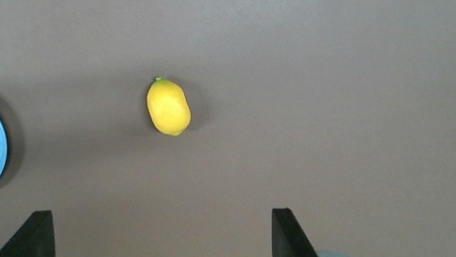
1. How far must the jaws travel forward to reach the level of the lemon in inches?
15.1 in
2. Determine whether the gripper is lined up with the lemon to a tolerance of 0.54 in.
No
